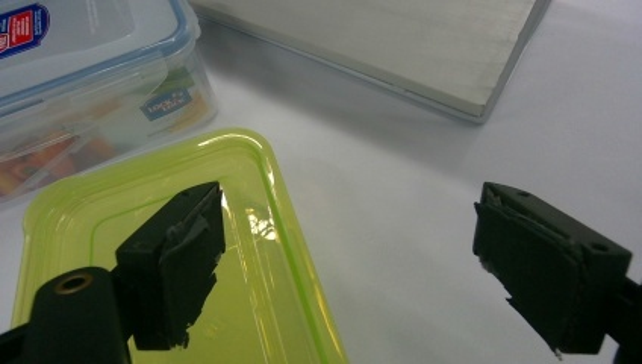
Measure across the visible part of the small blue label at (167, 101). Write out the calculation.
True size ~ 3.0 cm
Endpoints: (146, 113), (187, 92)
Size in pixels = sqrt((187 - 146)**2 + (113 - 92)**2) = 46 px
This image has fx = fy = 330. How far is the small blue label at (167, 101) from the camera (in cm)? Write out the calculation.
Depth = focal length * true size / size in pixels = 330 * 3.0 / 46 = 21.5 cm
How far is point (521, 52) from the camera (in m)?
0.238
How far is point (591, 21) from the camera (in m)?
0.254
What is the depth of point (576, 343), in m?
0.065
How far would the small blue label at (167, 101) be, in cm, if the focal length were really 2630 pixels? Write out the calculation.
Depth = focal length * true size / size in pixels = 2630 * 3.0 / 46 = 171.5 cm
